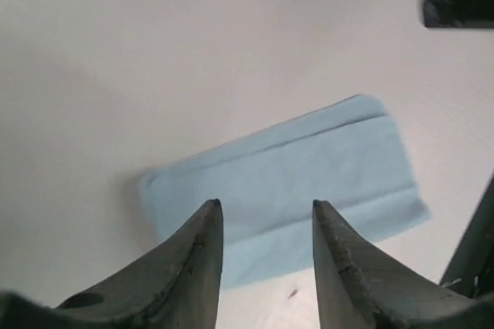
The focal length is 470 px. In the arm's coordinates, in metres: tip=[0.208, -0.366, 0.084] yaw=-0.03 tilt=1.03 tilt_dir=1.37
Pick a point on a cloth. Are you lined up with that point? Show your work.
Cloth: pixel (287, 180)
Where the gripper would land if lowered vertically: (226, 211)
Error right in the picture ≈ 0.030 m
Error up in the picture ≈ 0.015 m
Picture right, in the arm's axes = (cos(yaw), sin(yaw)) = (cos(-0.03), sin(-0.03)) = (1.000, -0.030)
Picture up, in the arm's axes = (-sin(yaw), cos(yaw)) = (0.030, 1.000)
Move = error right × picture right + error up × picture up = 0.030 × (1.000, -0.030) + 0.015 × (0.030, 1.000) = (0.030, 0.014) m
Target = tip + move = (0.208, -0.366) + (0.030, 0.014) = (0.238, -0.352) m
Distance to move = √(0.030² + 0.014²) = 0.033 m
Lined up (within 0.02 m)? 0.033 ≥ 0.02, so no
